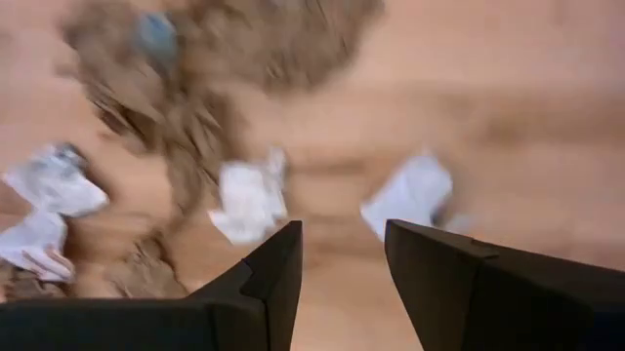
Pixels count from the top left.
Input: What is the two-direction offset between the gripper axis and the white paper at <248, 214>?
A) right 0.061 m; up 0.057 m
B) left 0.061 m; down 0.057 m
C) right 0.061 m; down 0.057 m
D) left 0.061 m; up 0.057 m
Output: B
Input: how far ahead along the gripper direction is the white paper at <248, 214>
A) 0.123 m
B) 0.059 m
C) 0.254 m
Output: A
